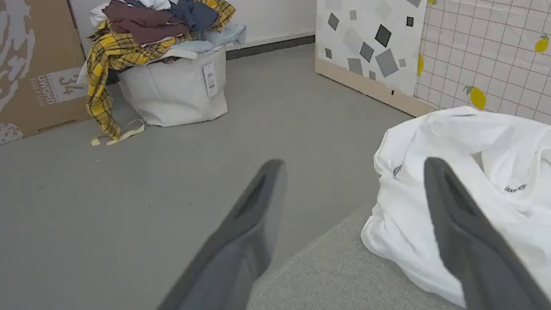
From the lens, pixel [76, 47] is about 124.6 cm away.
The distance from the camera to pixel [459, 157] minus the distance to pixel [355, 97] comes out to -115.7 cm.
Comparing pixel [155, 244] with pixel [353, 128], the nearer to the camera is pixel [155, 244].
